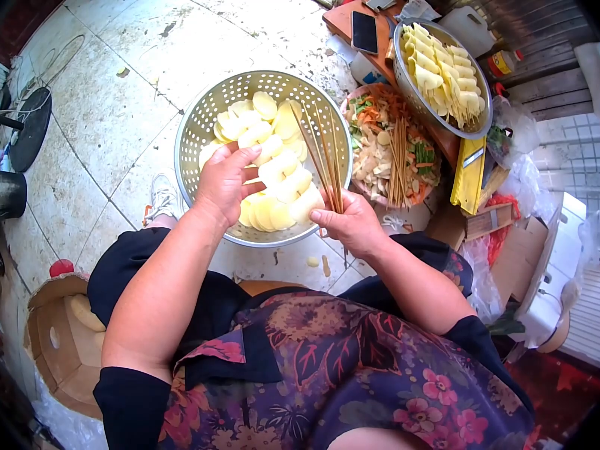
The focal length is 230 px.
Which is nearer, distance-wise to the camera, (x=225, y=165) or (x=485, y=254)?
(x=225, y=165)

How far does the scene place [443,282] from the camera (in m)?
0.295

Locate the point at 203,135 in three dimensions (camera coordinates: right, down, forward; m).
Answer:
(-0.191, -0.175, 0.405)

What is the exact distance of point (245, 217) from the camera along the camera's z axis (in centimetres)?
44.8

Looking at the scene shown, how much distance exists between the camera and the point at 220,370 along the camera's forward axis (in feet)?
0.593

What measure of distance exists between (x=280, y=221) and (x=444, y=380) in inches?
15.28

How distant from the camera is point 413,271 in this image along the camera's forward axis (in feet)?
0.990

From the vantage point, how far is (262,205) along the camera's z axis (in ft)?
1.444

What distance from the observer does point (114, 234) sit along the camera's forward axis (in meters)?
0.612

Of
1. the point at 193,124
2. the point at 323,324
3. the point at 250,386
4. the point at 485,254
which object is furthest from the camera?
the point at 485,254

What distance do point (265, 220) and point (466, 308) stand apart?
398 millimetres

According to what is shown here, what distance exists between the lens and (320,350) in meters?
0.221

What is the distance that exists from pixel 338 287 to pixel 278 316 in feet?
1.866

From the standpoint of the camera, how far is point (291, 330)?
24.9 cm

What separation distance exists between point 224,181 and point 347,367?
0.818 feet

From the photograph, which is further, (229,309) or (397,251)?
(229,309)

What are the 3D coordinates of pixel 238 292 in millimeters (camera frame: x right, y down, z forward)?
(-125, 138, 448)

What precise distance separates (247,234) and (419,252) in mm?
338

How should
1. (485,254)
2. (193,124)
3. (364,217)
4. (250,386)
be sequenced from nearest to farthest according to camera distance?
1. (250,386)
2. (364,217)
3. (193,124)
4. (485,254)

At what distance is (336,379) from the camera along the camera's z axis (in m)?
0.196

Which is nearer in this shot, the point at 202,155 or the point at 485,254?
the point at 202,155

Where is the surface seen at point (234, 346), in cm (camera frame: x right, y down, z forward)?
(-6.8, 12.9, 21.2)

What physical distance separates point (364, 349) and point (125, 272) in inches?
11.58
